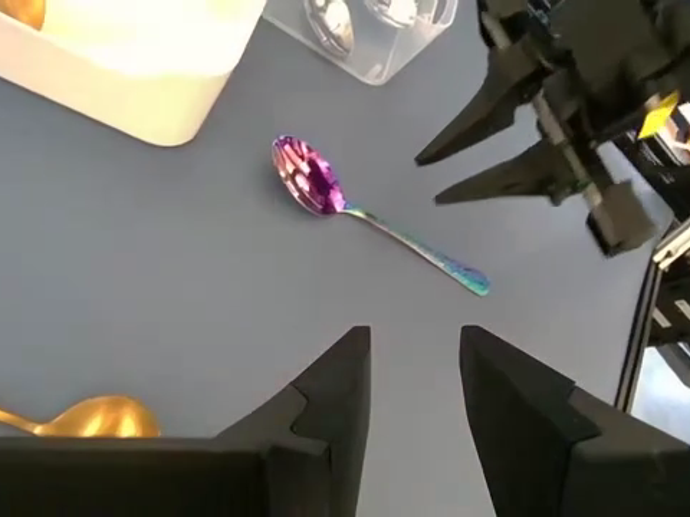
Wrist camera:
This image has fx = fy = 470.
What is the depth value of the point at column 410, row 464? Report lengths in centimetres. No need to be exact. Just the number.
30
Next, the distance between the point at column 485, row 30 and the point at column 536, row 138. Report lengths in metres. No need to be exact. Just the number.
0.21
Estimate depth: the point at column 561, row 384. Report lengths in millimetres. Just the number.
74
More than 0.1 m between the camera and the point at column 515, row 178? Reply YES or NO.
YES
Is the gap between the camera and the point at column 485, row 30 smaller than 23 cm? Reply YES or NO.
NO
